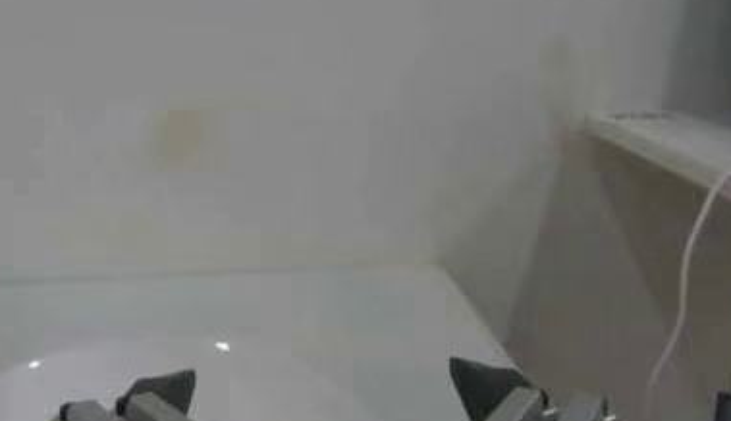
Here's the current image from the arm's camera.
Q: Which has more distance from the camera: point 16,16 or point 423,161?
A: Point 423,161
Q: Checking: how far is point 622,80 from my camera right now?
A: About 0.661 m
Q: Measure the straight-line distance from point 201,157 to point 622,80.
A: About 0.420 m
